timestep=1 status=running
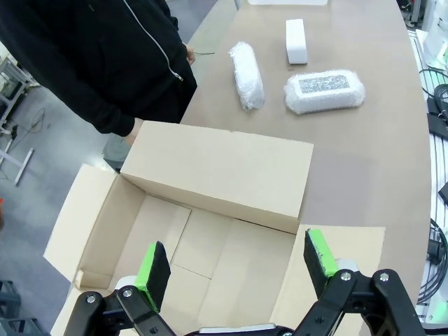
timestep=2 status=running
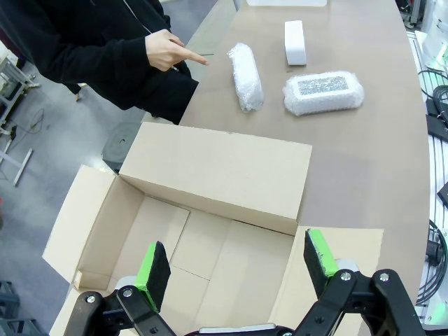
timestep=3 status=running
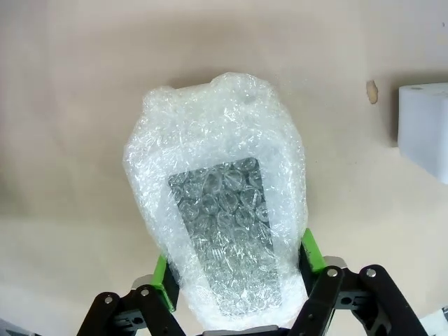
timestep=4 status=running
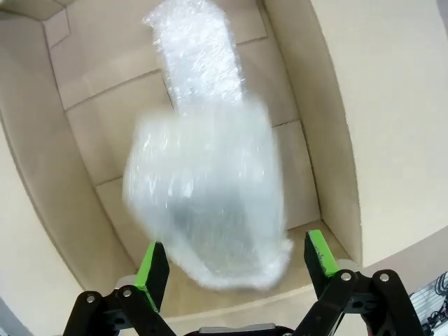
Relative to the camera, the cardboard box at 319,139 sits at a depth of 21.9 cm.
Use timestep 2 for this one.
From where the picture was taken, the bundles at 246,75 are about 52.4 cm away.
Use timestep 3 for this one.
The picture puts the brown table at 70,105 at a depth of 14.3 cm.
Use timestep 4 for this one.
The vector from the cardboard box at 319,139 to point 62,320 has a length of 32.5 cm.
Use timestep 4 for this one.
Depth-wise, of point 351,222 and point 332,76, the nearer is point 332,76.
